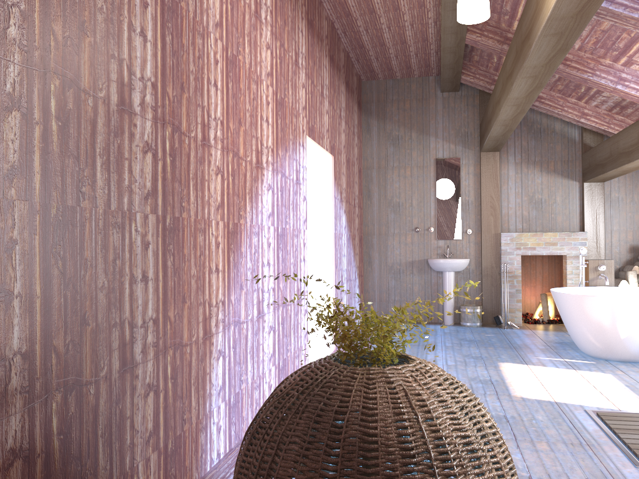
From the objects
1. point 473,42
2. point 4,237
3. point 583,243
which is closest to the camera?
point 4,237

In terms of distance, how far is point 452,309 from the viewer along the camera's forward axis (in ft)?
25.7

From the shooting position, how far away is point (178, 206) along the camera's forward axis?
101 inches

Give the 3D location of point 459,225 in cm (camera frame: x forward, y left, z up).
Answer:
(803, -203, 20)

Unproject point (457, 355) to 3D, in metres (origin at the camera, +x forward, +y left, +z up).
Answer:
(5.69, -1.42, -1.20)

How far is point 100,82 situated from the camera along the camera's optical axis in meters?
1.98

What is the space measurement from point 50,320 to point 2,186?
0.44 meters

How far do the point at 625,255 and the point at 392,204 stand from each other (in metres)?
3.27

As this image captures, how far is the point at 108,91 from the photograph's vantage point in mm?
2025

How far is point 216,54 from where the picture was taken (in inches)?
119

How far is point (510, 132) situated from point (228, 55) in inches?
171

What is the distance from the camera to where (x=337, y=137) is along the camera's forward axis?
6.45m

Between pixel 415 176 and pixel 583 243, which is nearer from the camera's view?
pixel 583 243

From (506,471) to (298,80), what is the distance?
3749mm

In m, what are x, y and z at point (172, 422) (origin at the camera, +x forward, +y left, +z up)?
(2.48, 0.66, -0.82)

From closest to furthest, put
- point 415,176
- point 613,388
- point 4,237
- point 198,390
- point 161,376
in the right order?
1. point 4,237
2. point 161,376
3. point 198,390
4. point 613,388
5. point 415,176

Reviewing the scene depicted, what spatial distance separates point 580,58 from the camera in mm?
5663

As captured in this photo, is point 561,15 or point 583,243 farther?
point 583,243

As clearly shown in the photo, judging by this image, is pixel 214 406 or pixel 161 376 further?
pixel 214 406

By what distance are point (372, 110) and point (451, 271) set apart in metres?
2.67

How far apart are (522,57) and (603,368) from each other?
292 cm

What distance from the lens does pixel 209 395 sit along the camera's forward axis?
2877 millimetres

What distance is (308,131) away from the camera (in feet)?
16.6
